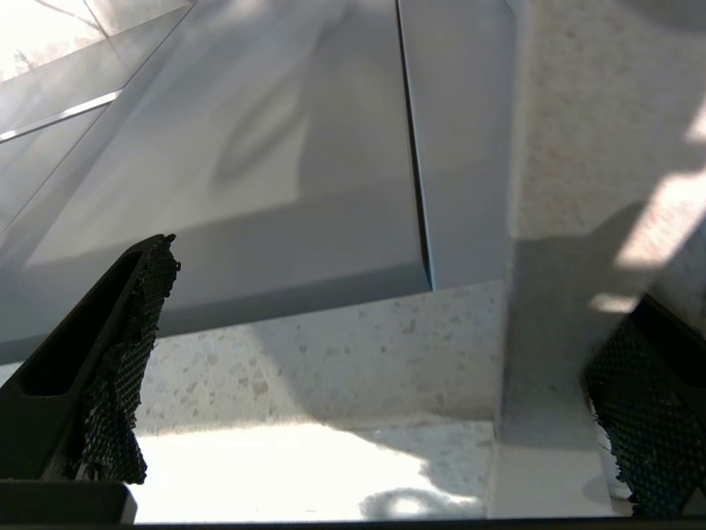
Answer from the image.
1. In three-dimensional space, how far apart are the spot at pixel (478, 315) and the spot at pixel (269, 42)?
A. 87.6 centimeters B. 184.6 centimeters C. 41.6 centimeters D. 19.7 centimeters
C. 41.6 centimeters
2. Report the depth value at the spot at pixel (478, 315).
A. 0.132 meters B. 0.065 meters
A. 0.132 meters
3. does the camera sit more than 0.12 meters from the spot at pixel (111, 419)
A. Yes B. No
B. No
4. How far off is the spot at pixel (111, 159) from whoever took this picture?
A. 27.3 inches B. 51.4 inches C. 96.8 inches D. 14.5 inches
D. 14.5 inches
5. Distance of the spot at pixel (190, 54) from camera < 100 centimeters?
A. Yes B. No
A. Yes
